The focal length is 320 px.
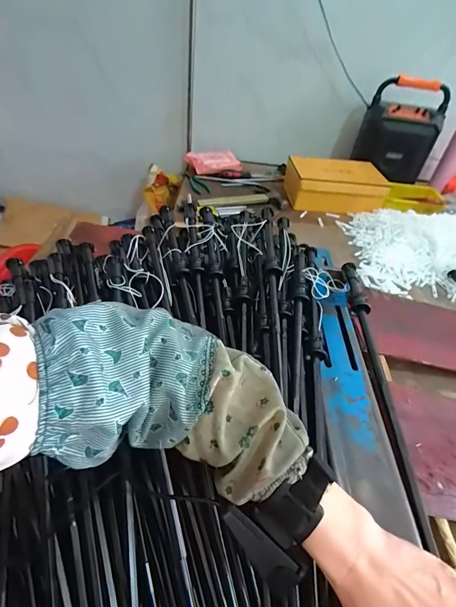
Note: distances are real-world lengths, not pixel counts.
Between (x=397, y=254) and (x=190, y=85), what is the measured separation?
790mm

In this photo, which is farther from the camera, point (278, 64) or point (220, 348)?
point (278, 64)

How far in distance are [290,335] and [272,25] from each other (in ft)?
3.952

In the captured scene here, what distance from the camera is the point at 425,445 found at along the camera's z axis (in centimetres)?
40.5

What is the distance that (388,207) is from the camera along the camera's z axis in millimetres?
981

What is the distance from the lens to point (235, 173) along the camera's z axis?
42.87 inches

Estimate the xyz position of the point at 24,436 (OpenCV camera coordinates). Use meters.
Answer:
(-0.113, 0.074, 0.179)

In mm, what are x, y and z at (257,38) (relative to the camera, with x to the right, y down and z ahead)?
(98, -881, 1059)

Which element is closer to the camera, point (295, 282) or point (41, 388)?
point (41, 388)

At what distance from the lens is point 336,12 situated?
109.6 centimetres

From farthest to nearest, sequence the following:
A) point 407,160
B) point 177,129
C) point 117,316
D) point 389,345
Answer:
1. point 177,129
2. point 407,160
3. point 389,345
4. point 117,316

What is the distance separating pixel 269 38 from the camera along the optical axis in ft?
3.598

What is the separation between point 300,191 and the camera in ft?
3.089

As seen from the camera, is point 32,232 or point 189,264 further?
point 32,232

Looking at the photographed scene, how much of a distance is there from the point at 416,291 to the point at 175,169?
1014 millimetres

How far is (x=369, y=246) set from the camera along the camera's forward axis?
2.779 ft

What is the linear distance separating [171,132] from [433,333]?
118.4cm

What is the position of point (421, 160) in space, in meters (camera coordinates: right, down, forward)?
(0.639, -0.474, 1.047)

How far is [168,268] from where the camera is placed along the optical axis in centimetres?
48.4

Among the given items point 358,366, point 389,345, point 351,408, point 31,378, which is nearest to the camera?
point 31,378

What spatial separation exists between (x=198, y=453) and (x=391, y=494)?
23.1 cm

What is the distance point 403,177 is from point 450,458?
3.220 feet

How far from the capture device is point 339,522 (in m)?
0.233
